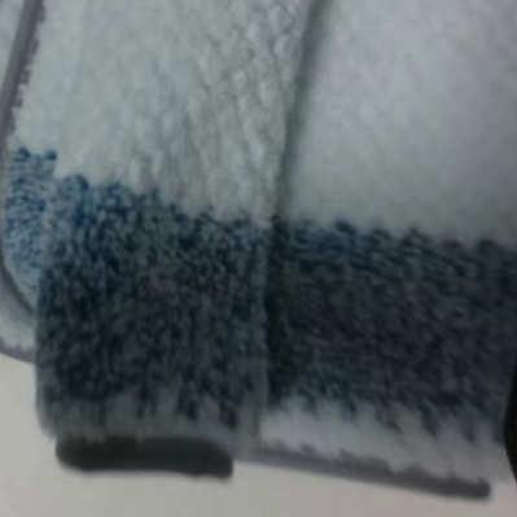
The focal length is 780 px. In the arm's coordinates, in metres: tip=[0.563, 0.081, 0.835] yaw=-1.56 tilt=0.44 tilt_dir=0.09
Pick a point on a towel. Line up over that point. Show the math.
Towel: pixel (253, 163)
Spot straight below the gripper: (175, 364)
Error right in the picture: about 0.017 m
Error up in the picture: about 0.042 m
Picture right, in the arm's axes = (cos(yaw), sin(yaw)) = (cos(-1.56), sin(-1.56)) = (0.011, -1.000)
Picture up, in the arm's axes = (-sin(yaw), cos(yaw)) = (1.000, 0.011)
Move = error right * picture right + error up * picture up = 0.017 * (0.011, -1.000) + 0.042 * (1.000, 0.011) = (0.042, -0.017) m
Target = tip + move = (0.563, 0.081) + (0.042, -0.017) = (0.605, 0.064) m
Distance to move = sqrt(0.042^2 + (-0.017)^2) = 0.045 m
Lined up already (within 0.02 m)? 0.045 >= 0.02, so no
